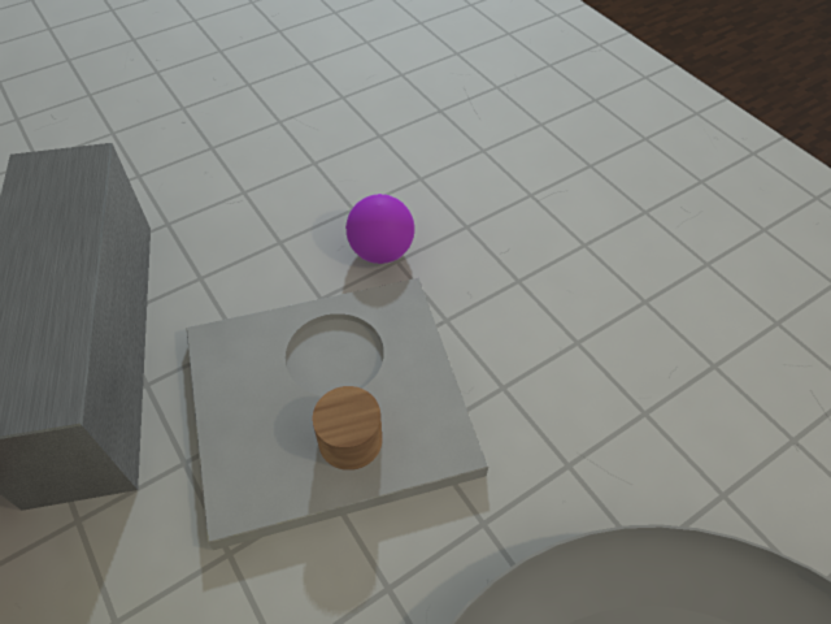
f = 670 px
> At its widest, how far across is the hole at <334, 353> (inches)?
2 in
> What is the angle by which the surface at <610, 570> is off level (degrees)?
30°
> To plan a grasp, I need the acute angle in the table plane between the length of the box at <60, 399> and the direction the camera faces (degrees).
12°
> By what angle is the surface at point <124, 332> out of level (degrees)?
90°
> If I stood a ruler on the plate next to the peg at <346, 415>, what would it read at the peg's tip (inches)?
1 in
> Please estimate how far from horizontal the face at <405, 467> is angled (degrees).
0°
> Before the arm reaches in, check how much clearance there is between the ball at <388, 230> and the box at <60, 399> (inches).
5 in
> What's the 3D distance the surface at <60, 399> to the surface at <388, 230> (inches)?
7 in
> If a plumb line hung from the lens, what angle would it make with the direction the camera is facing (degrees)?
36°
